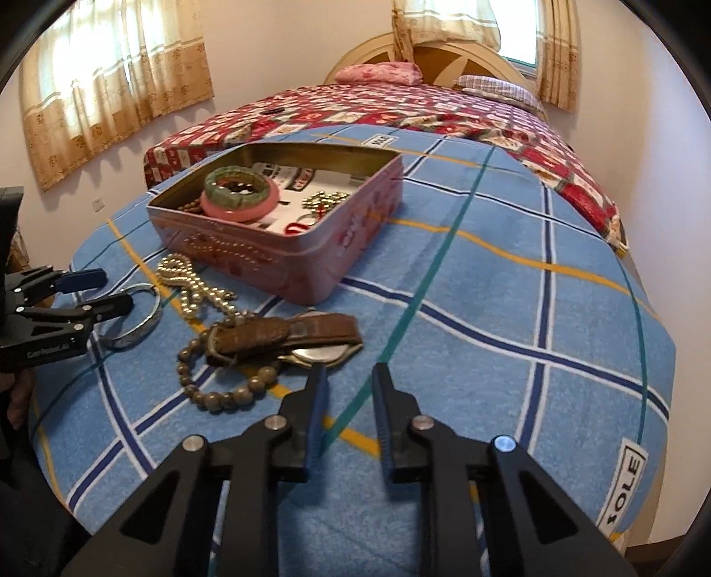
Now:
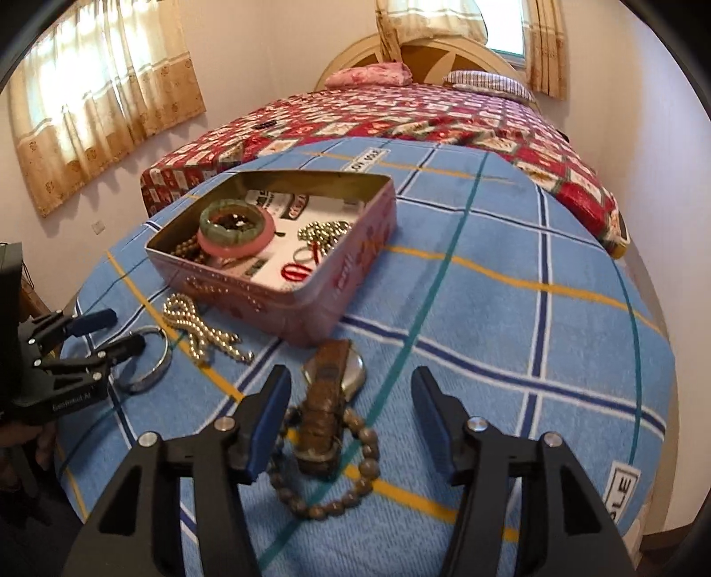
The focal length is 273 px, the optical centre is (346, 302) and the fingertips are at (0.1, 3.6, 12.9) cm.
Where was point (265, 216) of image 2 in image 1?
[270, 184]
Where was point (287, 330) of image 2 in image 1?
[287, 284]
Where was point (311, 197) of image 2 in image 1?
[318, 171]
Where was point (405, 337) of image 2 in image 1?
[409, 299]
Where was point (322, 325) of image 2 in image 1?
[323, 283]
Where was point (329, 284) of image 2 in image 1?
[334, 238]
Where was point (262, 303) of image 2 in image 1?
[264, 252]
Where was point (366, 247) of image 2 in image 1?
[372, 215]
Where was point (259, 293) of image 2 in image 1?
[262, 240]
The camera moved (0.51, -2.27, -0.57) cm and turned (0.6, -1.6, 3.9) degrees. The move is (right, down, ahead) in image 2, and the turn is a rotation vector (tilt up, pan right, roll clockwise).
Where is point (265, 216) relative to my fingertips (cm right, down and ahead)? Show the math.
Match in image 1: (270, 184)
Lens distortion: too large to triangulate
Depth ~ 25.3 cm
Right of the camera ~ -8.1 cm
Down from the camera ~ -8.6 cm
From the fingertips = (right, down, depth) - fingertips = (-8.1, -8.6, 25.3) - (0.1, 3.6, 12.9) = (-8.2, -12.2, 12.4) cm
If I closed now, would that point be between the fingertips? no
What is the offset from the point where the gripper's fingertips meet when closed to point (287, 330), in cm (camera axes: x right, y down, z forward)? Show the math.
Match in image 1: (287, 284)
Lens distortion: small
Corrected for the turn = (287, 284) rotated by (-0.6, 1.6, -3.9) degrees = (294, 291)
Disparity in y = 291 - 330 = -39 px
Pixels from centre = 291 - 302 = -11 px
Depth = (focal length * move down - pixels from centre * move ahead) / disparity = (273 * (-2.27) - (-11) * (-0.57)) / (-39) = (-619.71 - 6.27) / (-39) = -625.98 / (-39) = 16.1 cm
Right of the camera = (x - centre x) * depth / focal length = (287 - 346) * 16.1 / 273 = -3.5 cm
Down from the camera = (y - centre y) * depth / focal length = (330 - 302) * 16.1 / 273 = 1.7 cm
From the fingertips = (right, down, depth) - fingertips = (-3.5, 1.7, 16.1) - (0.1, 3.6, 12.9) = (-3.6, -1.9, 3.2) cm
If I closed now, would that point be between the fingertips? no
